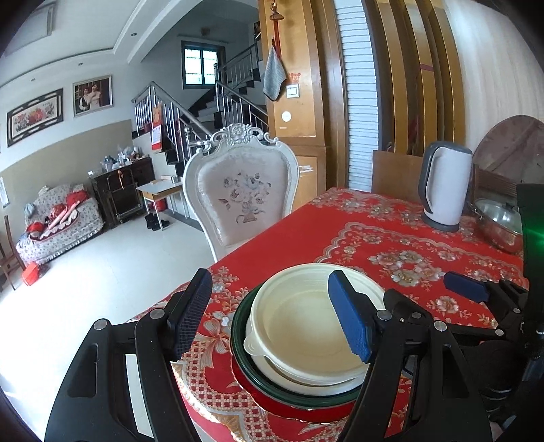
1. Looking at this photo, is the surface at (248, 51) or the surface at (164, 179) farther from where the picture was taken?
The more distant is the surface at (248, 51).
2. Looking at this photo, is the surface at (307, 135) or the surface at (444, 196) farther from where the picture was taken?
The more distant is the surface at (307, 135).
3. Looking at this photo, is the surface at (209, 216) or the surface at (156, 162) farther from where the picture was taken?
The more distant is the surface at (156, 162).
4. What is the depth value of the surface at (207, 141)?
Somewhere near 72.3 cm.
